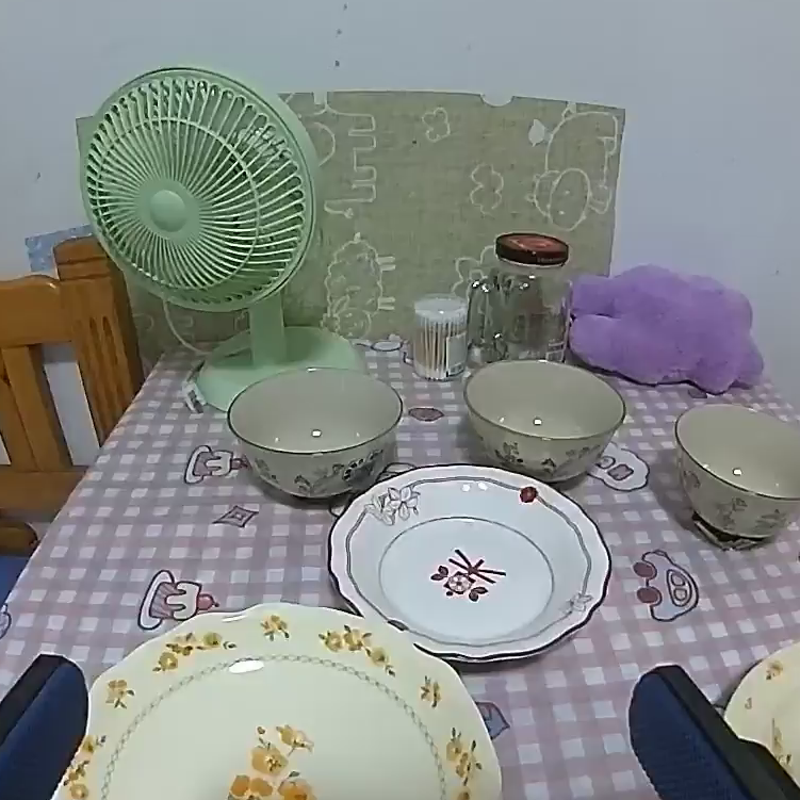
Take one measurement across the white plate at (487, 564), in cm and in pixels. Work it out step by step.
Physical size ~ 17.7 cm
Edge pixels: (336, 523), (601, 599)
Size in pixels = sqrt((601 - 336)**2 + (599 - 523)**2) = 276 px
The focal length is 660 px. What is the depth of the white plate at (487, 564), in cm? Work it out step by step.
Distance from the camera = focal length * physical size / size in pixels = 660 * 17.7 / 276 = 42.3 cm
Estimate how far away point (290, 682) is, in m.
0.351
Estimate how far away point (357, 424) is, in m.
0.514
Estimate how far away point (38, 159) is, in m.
0.632
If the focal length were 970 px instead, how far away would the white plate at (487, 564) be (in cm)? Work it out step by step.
Distance from the camera = focal length * physical size / size in pixels = 970 * 17.7 / 276 = 62.2 cm
